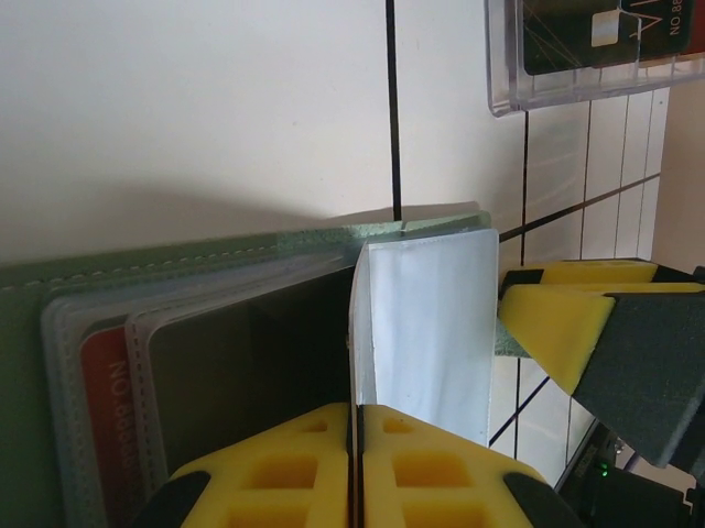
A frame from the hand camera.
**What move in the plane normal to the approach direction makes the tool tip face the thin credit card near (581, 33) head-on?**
About 8.3 centimetres right and 7.9 centimetres up.

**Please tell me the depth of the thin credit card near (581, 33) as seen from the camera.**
16.0 centimetres.

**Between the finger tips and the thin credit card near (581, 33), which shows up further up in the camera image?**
In the camera image, the thin credit card near (581, 33) appears further up.

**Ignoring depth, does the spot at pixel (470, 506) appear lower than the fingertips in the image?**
Yes.

